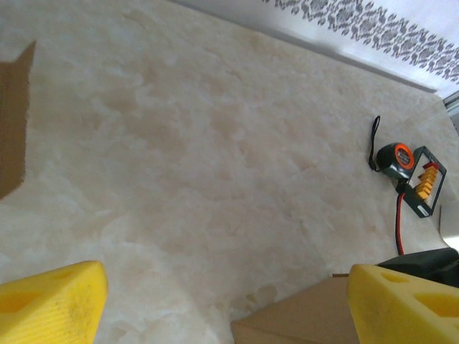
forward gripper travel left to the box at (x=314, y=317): 3.7 in
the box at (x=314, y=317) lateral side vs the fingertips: right
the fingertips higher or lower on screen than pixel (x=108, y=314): higher
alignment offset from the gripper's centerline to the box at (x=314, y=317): 3.0 in right, 5.7 in down
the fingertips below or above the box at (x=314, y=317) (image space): above
